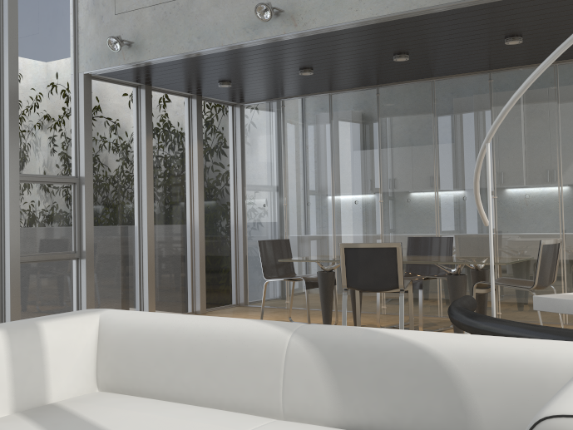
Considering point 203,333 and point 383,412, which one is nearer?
point 383,412

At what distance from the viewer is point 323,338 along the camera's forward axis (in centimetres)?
284

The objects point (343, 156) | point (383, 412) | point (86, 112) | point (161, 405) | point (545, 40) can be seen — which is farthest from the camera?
point (343, 156)

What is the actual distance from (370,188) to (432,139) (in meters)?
0.94

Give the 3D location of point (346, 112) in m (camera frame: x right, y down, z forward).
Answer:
(0.73, -1.25, 8.98)

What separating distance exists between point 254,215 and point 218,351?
670 cm

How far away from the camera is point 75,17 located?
754 centimetres

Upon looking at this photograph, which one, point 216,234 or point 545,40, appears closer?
point 545,40

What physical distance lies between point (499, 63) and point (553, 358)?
5.78m

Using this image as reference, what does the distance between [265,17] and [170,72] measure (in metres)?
1.86

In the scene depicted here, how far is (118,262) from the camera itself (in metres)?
8.03

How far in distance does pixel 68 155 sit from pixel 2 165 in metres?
0.83

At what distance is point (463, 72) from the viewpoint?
807 cm

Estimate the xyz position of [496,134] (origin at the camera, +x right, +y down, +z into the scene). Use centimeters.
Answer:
(226, -87, 797)

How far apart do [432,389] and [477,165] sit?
55.2 inches

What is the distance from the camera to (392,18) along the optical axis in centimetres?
572

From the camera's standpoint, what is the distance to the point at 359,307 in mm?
7022

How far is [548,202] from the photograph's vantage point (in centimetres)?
774

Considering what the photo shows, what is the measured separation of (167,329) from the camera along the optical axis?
3.24m

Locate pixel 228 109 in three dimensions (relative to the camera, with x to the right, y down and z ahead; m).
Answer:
(-0.78, -1.41, 9.77)

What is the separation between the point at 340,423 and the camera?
2727 millimetres

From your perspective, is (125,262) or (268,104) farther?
(268,104)

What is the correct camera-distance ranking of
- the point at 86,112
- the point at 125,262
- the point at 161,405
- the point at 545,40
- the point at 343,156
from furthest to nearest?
the point at 343,156 > the point at 125,262 > the point at 86,112 > the point at 545,40 > the point at 161,405
